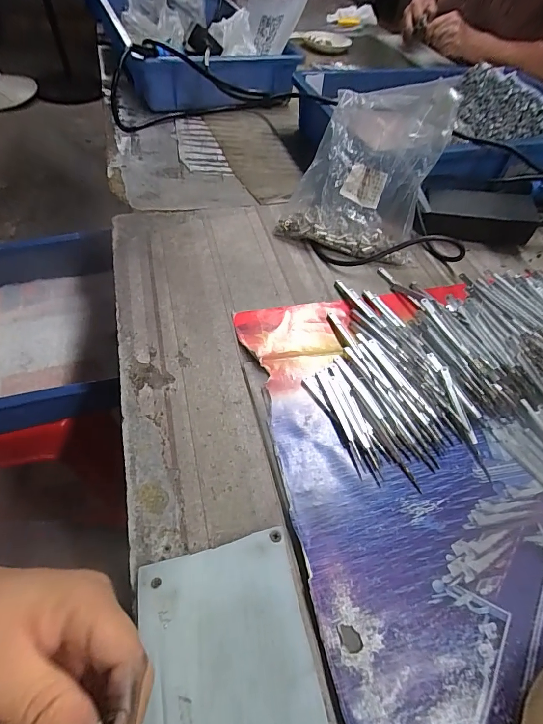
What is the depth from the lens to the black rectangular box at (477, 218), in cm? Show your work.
Opposite edges: (417, 213), (539, 222)
Real size parallel to the image plane ≈ 15.5 cm
Size in the image = √((539 − 417)² + (222 − 213)²) = 122 px
Focal length ≈ 380 px
Distance = focal length × real size ÷ size in the image = 380 × 15.5 ÷ 122 = 48.3 cm
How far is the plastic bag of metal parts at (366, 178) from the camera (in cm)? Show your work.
Opposite edges: (429, 81), (359, 256)
Real size parallel to the image plane ≈ 22.3 cm
Size in the image = √((429 − 359)² + (256 − 81)²) = 188 px
Distance = focal length × real size ÷ size in the image = 380 × 22.3 ÷ 188 = 45.1 cm
